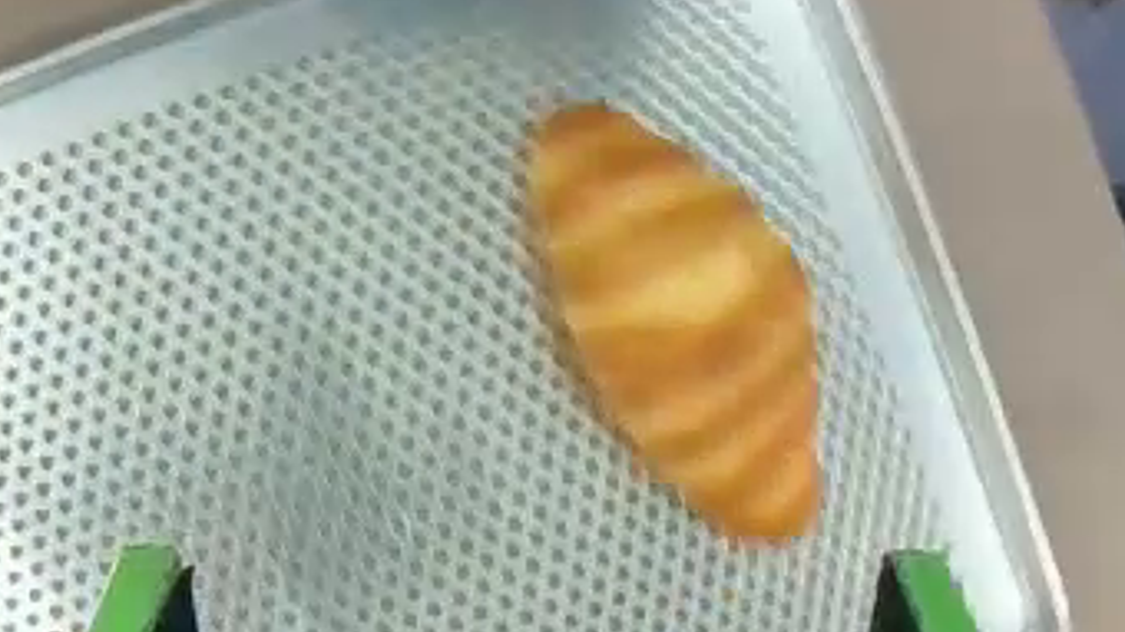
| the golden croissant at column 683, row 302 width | 67 millimetres |
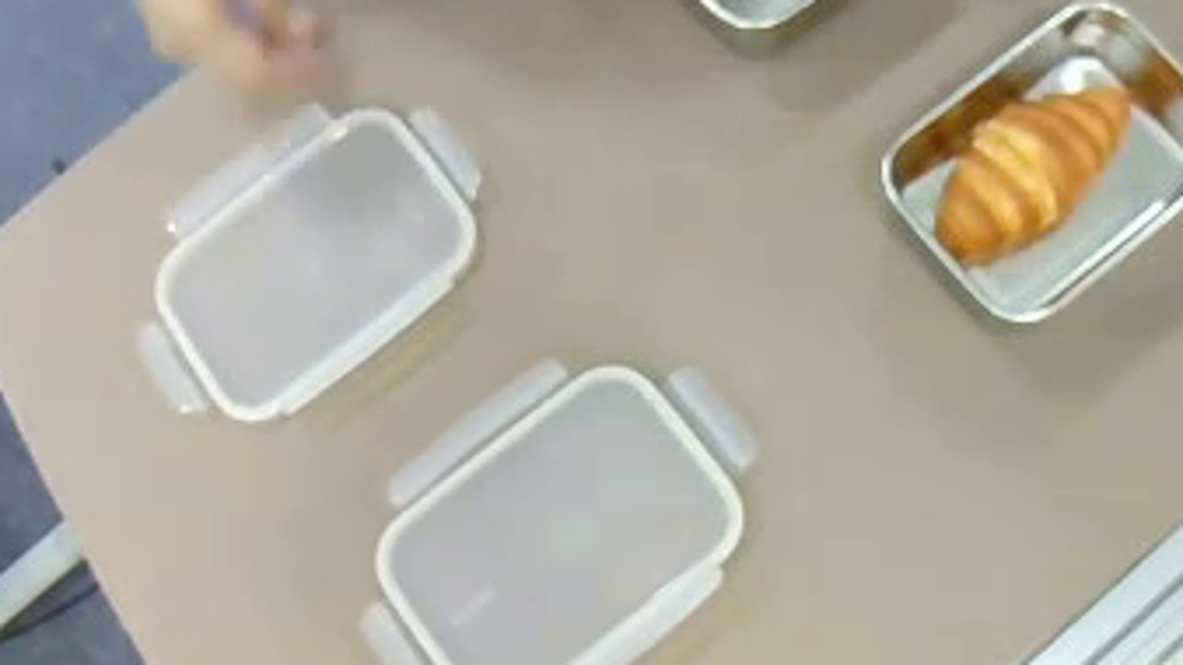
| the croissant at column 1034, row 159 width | 68 millimetres |
